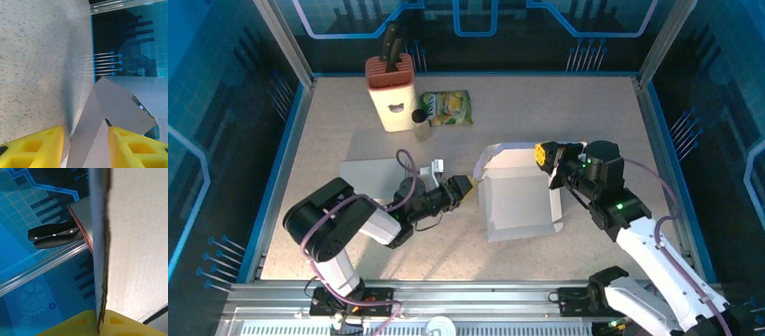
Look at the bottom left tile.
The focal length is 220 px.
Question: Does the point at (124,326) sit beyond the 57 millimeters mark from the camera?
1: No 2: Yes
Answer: 2: Yes

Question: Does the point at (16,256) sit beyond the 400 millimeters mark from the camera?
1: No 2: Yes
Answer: 2: Yes

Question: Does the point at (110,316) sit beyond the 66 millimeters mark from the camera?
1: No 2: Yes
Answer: 2: Yes

